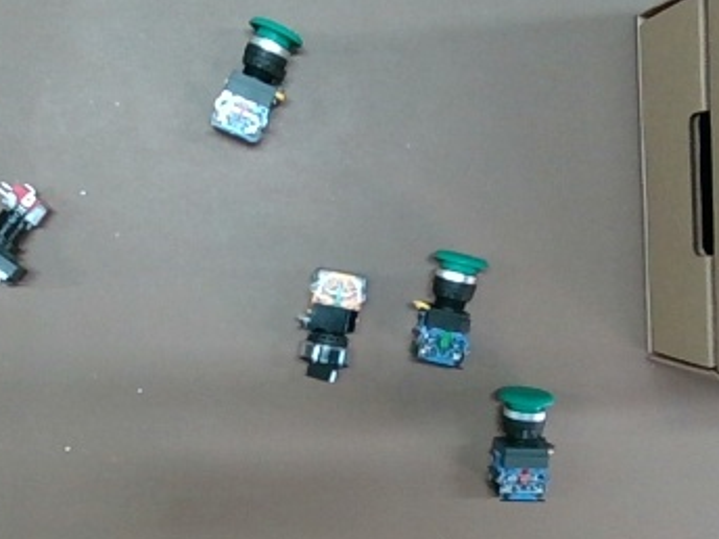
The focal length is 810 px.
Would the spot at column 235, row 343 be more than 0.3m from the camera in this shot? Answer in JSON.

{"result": true}

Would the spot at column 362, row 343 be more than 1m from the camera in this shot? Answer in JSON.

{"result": false}

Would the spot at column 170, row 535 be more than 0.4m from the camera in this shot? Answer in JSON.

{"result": true}

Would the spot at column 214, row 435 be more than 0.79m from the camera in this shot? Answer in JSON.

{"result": false}

